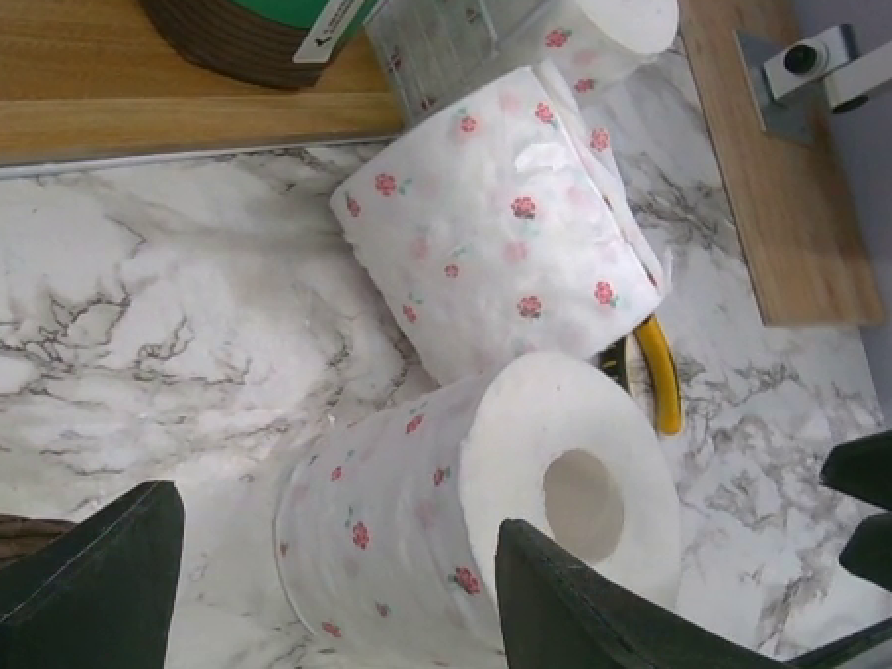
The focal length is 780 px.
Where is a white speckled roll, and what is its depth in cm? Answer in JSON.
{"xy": [393, 510], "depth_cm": 25.1}
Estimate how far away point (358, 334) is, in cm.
36.7
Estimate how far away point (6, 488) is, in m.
0.262
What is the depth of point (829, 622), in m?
0.572
